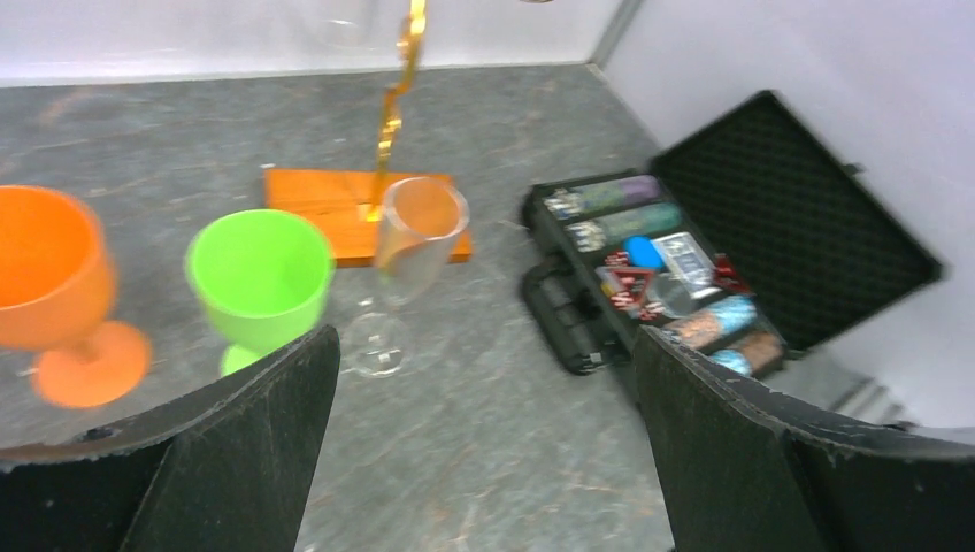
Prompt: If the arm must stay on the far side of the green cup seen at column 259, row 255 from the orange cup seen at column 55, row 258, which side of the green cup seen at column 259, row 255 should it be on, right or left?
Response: right

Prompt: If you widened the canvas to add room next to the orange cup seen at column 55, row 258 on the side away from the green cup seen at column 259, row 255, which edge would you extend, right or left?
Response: left

